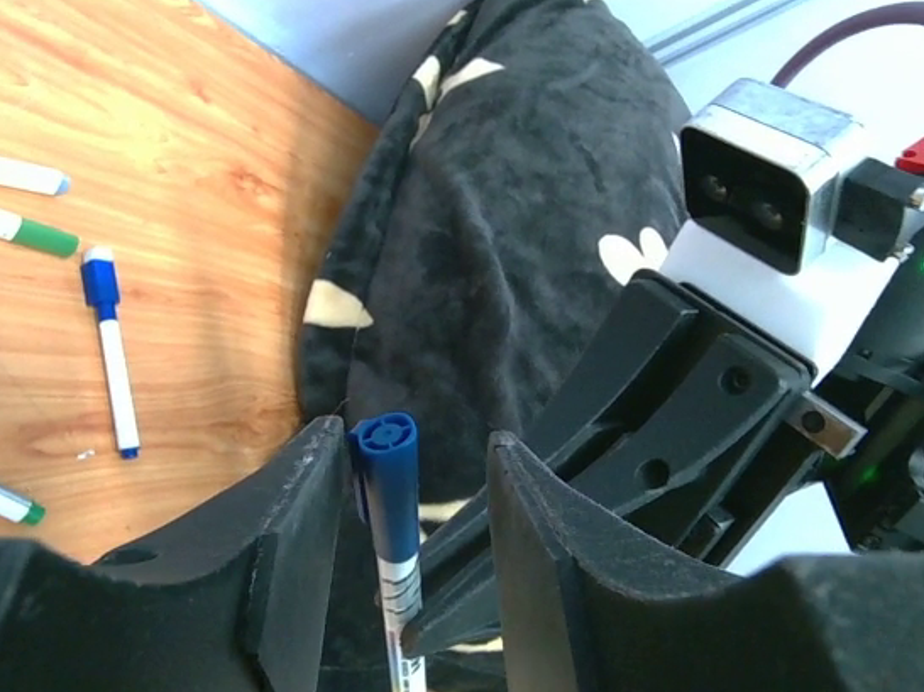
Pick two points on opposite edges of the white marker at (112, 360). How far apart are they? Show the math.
Physical span: about 11.0 cm
Edge pixels: (94, 247), (129, 457)
Apparent span = sqrt((129 - 94)^2 + (457 - 247)^2) = 213 px
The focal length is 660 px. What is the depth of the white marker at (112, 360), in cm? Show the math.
Distance from the camera = focal length * physical span / apparent span = 660 * 11.0 / 213 = 34.1 cm
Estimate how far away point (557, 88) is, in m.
0.521
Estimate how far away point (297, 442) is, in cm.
13.0
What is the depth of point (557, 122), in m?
0.507
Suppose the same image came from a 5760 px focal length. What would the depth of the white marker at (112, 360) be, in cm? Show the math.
Distance from the camera = focal length * physical span / apparent span = 5760 * 11.0 / 213 = 297.5 cm
